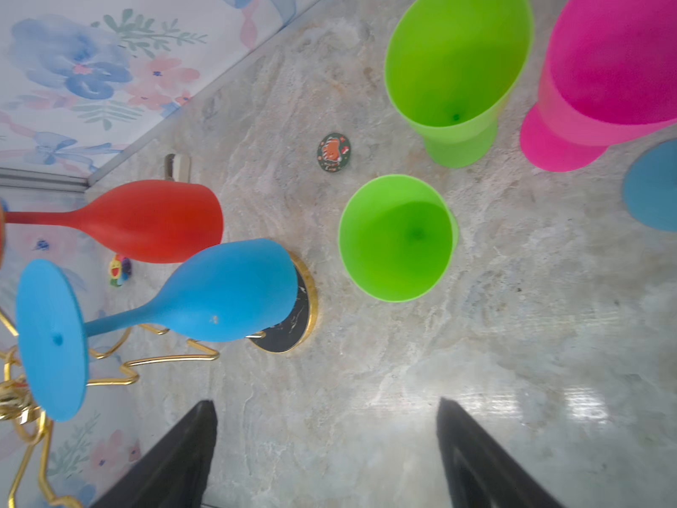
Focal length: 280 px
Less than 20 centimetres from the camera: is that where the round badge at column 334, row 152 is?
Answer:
nope
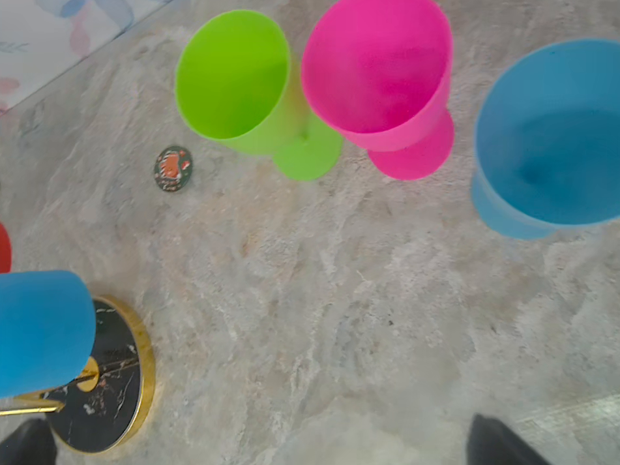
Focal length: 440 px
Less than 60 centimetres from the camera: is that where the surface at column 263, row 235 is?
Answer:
yep
